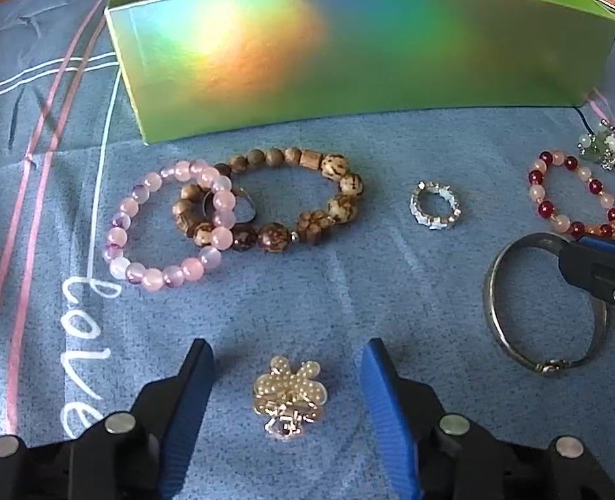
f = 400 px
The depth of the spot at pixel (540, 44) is 6.5 in.
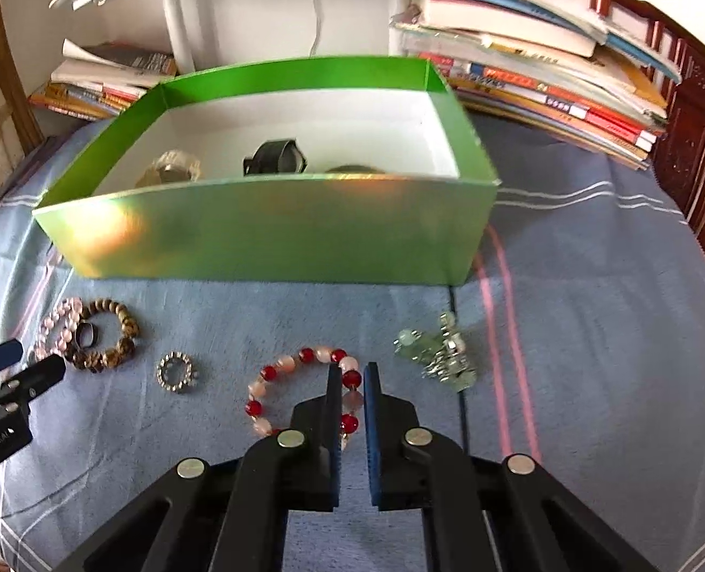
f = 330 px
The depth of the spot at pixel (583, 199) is 8.7 in.
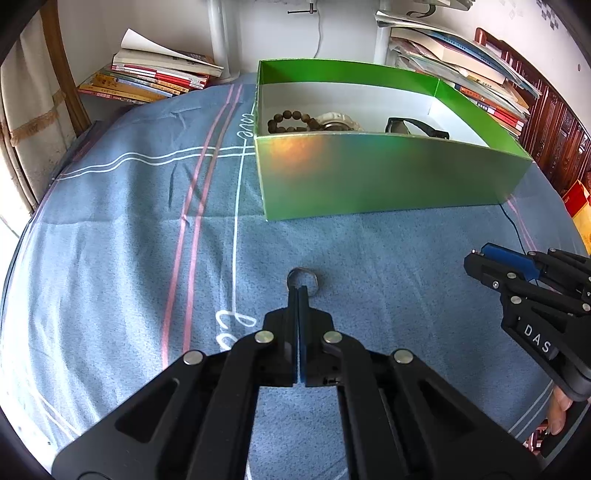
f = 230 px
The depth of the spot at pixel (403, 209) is 6.9 in.
